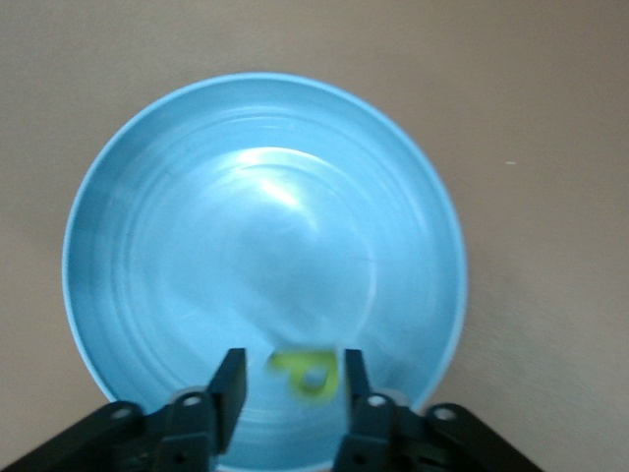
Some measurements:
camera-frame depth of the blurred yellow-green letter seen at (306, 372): 20.7 centimeters
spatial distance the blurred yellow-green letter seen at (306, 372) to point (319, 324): 2.7 centimeters
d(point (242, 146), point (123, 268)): 9.3 centimeters
